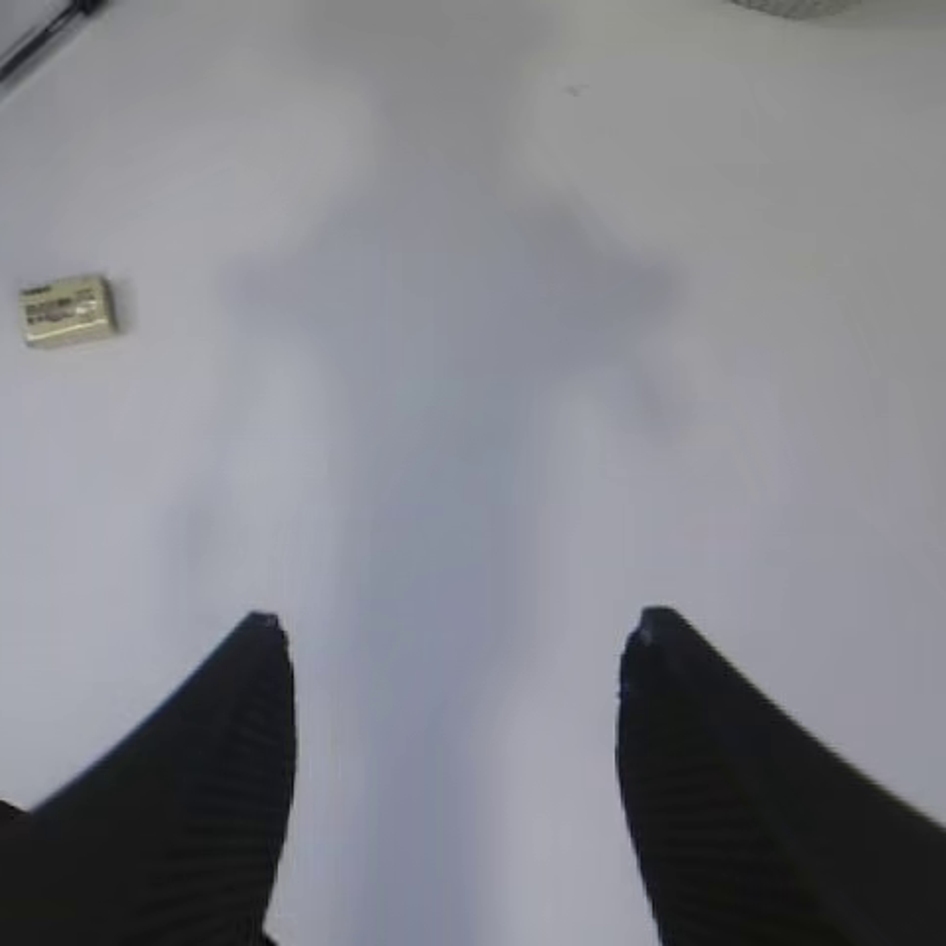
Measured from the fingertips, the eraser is 29.7 centimetres away.
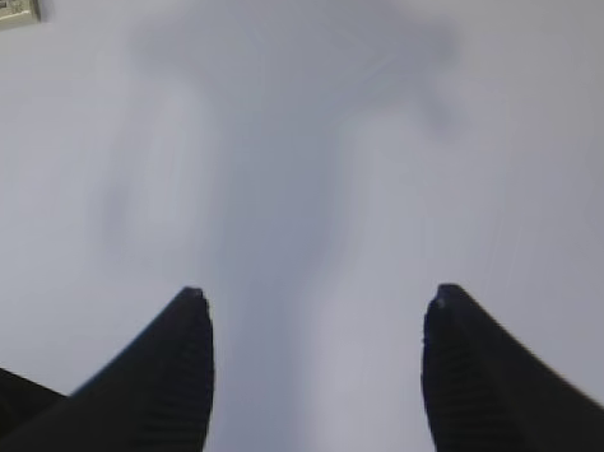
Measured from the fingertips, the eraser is 28.6 centimetres away.
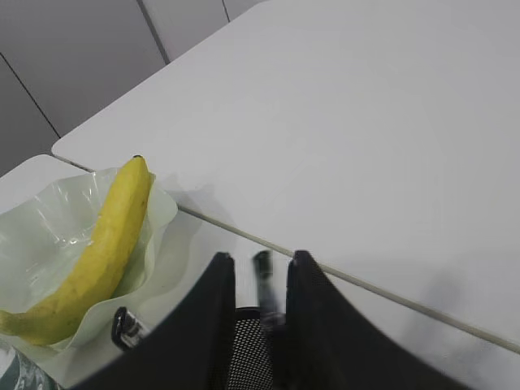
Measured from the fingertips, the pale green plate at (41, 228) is 39.0 centimetres away.
